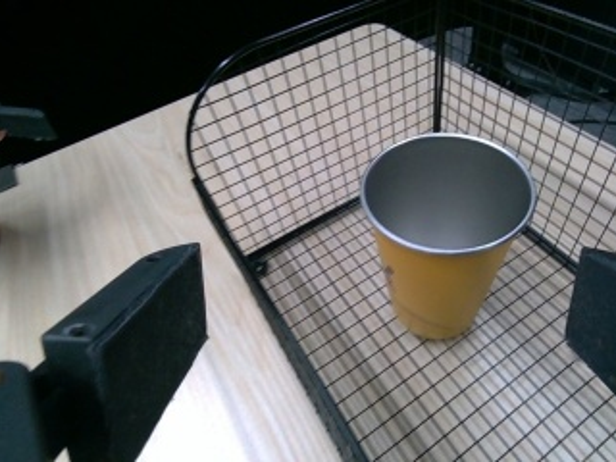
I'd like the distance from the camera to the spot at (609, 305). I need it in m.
0.074 m
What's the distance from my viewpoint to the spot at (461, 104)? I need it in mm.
432 mm
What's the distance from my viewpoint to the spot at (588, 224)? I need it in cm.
30.8 cm
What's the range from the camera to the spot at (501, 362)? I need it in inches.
10.1 in
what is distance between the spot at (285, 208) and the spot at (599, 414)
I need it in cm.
27.7 cm
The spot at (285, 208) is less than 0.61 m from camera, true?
Yes
